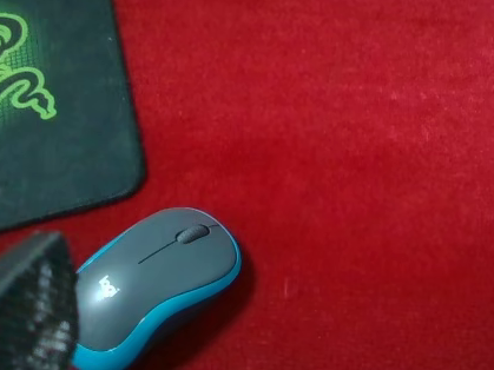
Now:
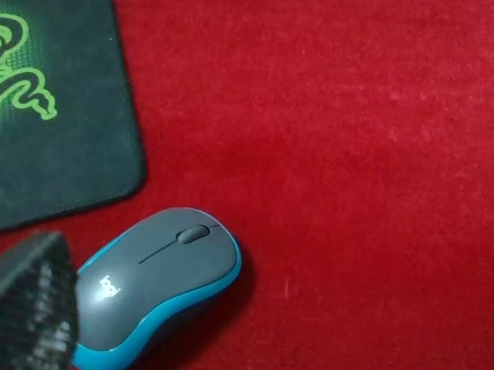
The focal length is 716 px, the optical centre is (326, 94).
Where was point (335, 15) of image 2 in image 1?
[335, 15]
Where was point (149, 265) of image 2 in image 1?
[148, 265]
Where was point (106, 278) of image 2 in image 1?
[105, 278]
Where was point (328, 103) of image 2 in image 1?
[328, 102]
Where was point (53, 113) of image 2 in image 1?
[53, 113]
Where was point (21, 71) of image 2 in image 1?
[20, 70]
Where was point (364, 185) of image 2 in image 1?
[364, 185]
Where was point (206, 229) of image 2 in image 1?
[206, 229]
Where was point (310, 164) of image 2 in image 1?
[310, 164]
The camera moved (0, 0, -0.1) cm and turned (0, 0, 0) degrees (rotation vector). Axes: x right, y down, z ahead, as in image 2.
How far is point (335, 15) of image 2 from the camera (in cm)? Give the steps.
Match in image 1: (335, 15)
Lens distortion: small
With the camera's turn undone = (335, 15) rotated by (0, 0, 0) degrees = (335, 15)
Parallax in x = 335 − 335 = 0 px, too small to triangulate
Depth by eye ≈ 50.8 cm
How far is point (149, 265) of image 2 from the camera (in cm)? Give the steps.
Match in image 1: (148, 265)
Lens distortion: small
With the camera's turn undone = (148, 265) rotated by (0, 0, 0) degrees = (148, 265)
Parallax in x = 148 − 149 = -1 px, too small to triangulate
Depth by eye ≈ 35.1 cm
